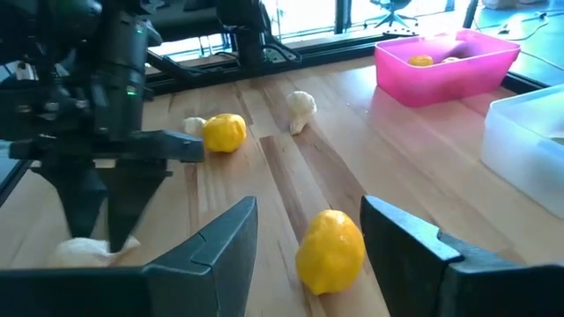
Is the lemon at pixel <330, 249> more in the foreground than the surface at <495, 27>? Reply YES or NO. YES
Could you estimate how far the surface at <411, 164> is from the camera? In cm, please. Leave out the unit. 33.7
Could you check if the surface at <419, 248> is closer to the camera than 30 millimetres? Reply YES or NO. NO
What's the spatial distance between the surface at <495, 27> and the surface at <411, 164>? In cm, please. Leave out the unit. 388.2
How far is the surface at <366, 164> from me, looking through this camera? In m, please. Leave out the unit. 0.343
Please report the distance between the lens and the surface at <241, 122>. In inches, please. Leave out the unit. 14.9
